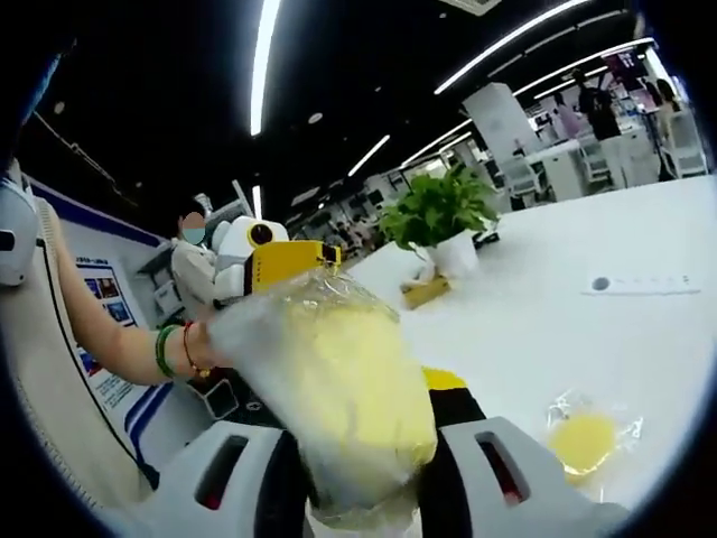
**Estimate the camera's range to the spot at x=309, y=246.**
10.4 cm

**How far back from the lens is the spot at x=425, y=166?**
490.9 cm

**Order the spot at x=410, y=333 and the spot at x=547, y=309 by distance to the camera: which is closest?**
the spot at x=547, y=309

**depth check: the spot at x=541, y=370 beyond the spot at x=457, y=146? Reply YES or NO.**
NO

**What's the distance from my viewpoint to the spot at x=468, y=79?**
338.9 cm

**How far would I have to move to get from the spot at x=547, y=309 to the spot at x=468, y=79 in a straight line?**
535.6 cm

